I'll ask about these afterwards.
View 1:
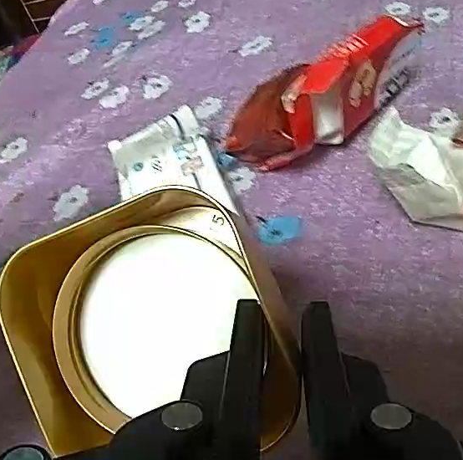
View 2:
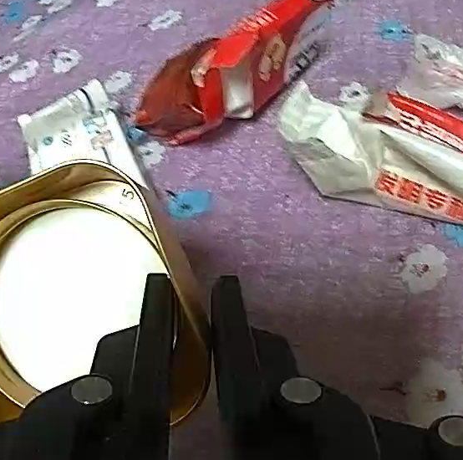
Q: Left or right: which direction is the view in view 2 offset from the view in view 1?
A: right
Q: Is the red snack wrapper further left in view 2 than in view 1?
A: yes
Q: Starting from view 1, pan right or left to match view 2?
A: right
